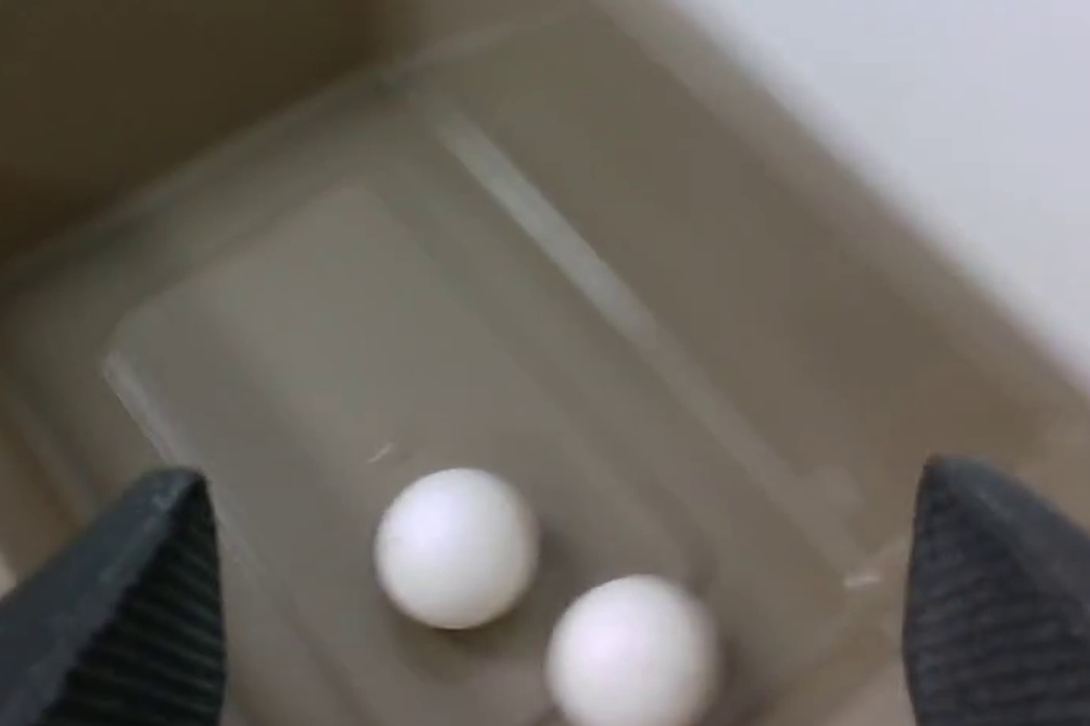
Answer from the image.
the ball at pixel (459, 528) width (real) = 4.1 cm.
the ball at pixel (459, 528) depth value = 35.5 cm.
